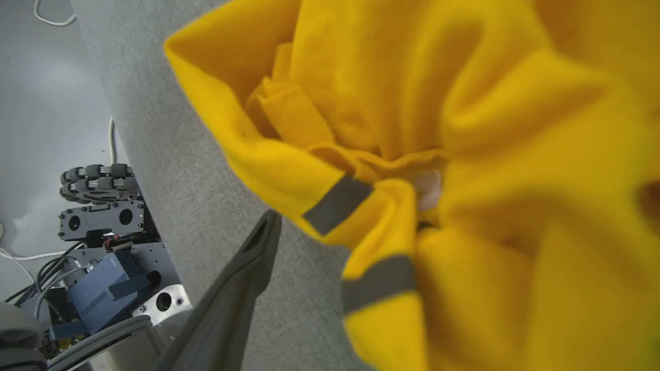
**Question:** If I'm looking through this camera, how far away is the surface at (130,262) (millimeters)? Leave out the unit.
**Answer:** 439

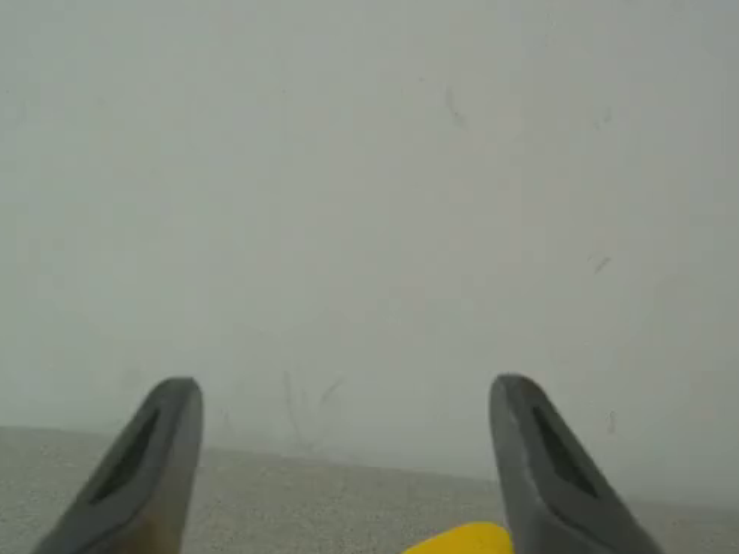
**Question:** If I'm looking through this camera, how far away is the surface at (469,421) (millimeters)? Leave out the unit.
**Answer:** 609

